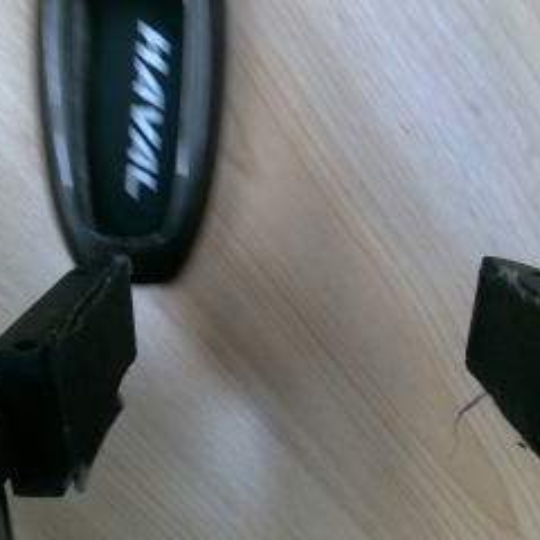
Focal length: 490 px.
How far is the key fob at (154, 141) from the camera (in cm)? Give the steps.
Real span: about 3.8 cm
Opposite edges: (46, 141), (214, 141)
Span in pixels = 214 - 46 = 168 px
Distance from the camera = focal length * real span / span in pixels = 490 * 3.8 / 168 = 11.1 cm
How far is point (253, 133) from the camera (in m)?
0.126
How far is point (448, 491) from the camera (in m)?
0.159
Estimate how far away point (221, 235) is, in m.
0.133
